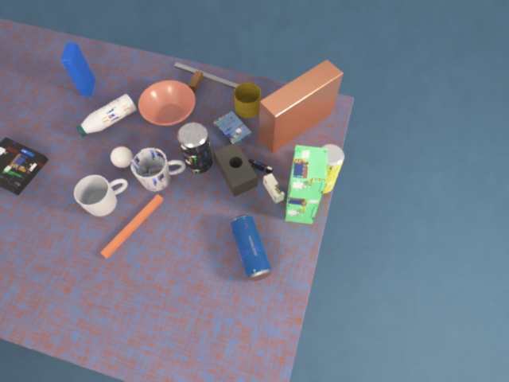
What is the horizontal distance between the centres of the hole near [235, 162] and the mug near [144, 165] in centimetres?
19.3 centimetres.

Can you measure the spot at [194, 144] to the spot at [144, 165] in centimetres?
16.3 centimetres.

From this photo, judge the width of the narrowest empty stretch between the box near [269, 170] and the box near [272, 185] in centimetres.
1.4 centimetres.

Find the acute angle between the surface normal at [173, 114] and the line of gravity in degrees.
0°.

